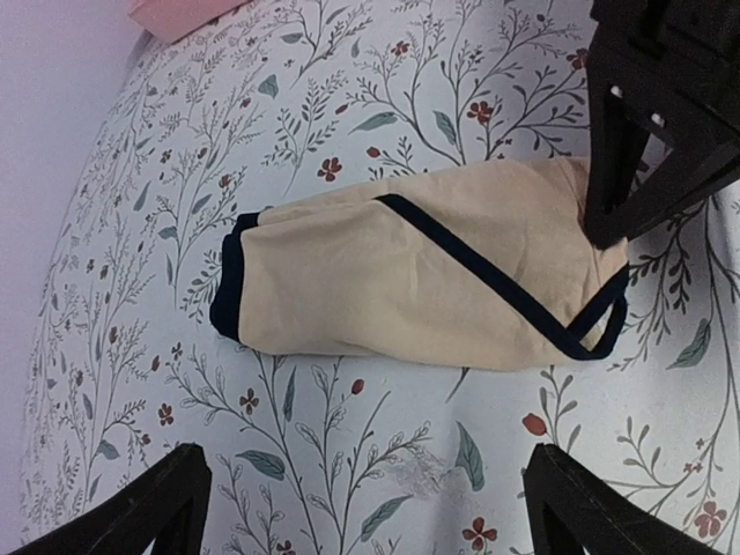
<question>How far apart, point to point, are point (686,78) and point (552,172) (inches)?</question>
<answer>The 3D distance between point (686,78) and point (552,172) comes to 3.5 inches.</answer>
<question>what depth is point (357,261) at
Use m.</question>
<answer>The distance from the camera to point (357,261) is 0.182 metres.</answer>
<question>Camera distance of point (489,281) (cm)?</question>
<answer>From where the picture was taken, point (489,281) is about 16.1 centimetres away.</answer>
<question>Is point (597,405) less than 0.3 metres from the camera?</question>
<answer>yes</answer>
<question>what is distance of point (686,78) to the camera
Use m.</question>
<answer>Looking through the camera, point (686,78) is about 0.077 metres away.</answer>
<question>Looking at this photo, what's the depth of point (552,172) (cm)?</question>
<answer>Measured from the camera, point (552,172) is 16.5 centimetres away.</answer>
